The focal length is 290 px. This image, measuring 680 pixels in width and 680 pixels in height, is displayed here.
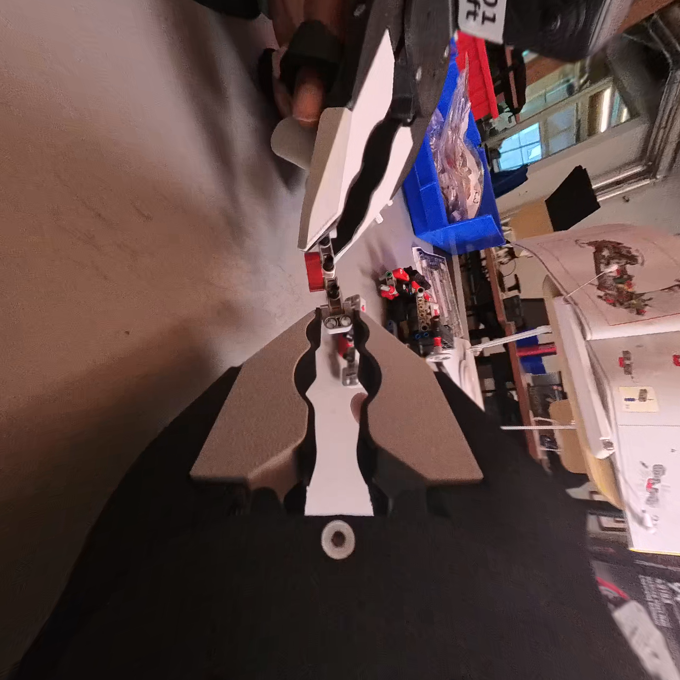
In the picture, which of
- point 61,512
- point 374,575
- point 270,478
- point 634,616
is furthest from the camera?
point 634,616

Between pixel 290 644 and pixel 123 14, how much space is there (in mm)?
229

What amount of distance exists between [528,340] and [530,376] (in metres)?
0.22

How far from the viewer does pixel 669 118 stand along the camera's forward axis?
10.660 feet

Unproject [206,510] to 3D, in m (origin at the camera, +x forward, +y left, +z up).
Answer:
(0.057, 0.027, -0.034)

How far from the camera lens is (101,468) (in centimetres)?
9.5

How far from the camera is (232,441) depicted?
0.07 metres

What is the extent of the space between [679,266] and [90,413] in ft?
2.08

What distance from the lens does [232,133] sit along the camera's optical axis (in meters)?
0.17

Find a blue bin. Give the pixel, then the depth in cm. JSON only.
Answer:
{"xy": [456, 224], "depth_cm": 38.9}

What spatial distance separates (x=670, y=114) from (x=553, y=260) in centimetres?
501.4

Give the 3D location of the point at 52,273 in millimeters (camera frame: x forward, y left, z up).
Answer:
(94, 95, 22)

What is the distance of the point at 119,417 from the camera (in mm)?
102

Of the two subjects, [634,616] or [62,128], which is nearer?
[62,128]

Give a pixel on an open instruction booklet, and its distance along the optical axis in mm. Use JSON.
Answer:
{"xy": [622, 272], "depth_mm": 405}

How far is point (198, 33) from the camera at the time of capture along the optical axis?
0.536ft

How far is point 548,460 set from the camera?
1.52m

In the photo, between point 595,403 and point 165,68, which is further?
point 595,403

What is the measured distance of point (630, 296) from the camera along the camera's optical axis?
382mm
